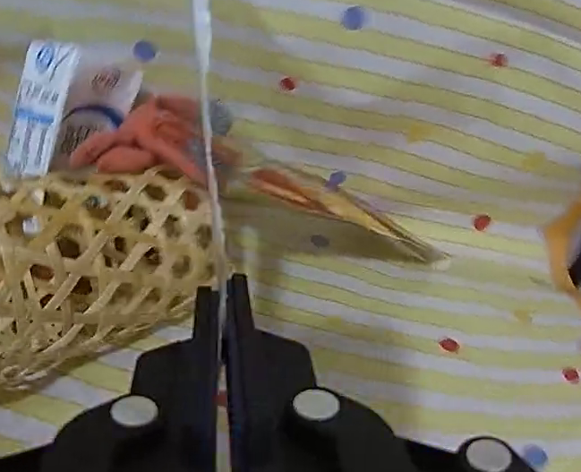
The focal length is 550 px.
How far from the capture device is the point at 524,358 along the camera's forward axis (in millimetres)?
311

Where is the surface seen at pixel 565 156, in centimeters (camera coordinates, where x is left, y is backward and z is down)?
(-19.9, -36.0, -5.1)

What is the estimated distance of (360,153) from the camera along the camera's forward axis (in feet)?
1.250

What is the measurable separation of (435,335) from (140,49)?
257mm

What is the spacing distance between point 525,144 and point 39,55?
32.0cm

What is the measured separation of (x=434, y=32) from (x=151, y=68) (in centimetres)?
18.5

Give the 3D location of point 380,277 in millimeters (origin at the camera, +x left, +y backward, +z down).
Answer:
(-59, -356, 27)

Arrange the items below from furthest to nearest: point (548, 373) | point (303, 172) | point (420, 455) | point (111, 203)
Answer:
1. point (303, 172)
2. point (548, 373)
3. point (111, 203)
4. point (420, 455)

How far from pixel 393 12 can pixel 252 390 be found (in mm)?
292

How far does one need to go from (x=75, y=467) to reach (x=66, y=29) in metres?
0.323

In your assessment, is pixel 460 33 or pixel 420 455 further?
pixel 460 33

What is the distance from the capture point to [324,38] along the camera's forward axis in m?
0.328

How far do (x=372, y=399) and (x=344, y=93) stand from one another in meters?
0.192

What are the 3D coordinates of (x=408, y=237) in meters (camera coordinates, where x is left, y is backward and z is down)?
(-0.081, -0.372, 0.002)

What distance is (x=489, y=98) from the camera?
347mm

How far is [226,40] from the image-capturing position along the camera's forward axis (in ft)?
1.081

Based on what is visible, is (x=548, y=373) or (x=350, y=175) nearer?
(x=548, y=373)

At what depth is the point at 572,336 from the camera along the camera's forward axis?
13.06 inches

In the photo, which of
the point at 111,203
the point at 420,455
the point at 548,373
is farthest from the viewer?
the point at 548,373

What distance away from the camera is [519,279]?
1.251 feet

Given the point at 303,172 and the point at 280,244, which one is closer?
the point at 280,244

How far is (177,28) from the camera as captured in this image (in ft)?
1.063

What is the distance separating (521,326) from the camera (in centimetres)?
33.7
